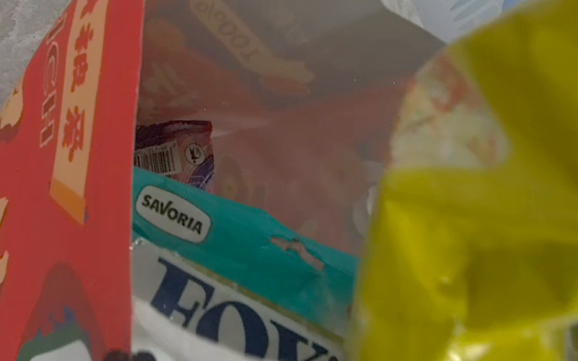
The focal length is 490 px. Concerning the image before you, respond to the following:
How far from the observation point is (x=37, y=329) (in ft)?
0.36

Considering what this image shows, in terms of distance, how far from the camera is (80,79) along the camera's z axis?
0.350 feet

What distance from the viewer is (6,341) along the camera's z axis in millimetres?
123

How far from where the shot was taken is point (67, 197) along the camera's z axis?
105mm

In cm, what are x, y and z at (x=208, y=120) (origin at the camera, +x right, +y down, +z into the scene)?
(-4.5, -3.1, 27.6)

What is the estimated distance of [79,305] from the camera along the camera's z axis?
9.8cm

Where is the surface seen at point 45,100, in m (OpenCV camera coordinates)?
(-0.067, -0.020, 0.123)

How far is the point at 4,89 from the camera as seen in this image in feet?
1.04

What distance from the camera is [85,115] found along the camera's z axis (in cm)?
10.2

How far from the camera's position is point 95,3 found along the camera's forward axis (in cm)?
11.1

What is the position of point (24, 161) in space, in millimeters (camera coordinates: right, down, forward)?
(-76, -4, 129)

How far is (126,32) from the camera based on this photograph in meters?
0.10
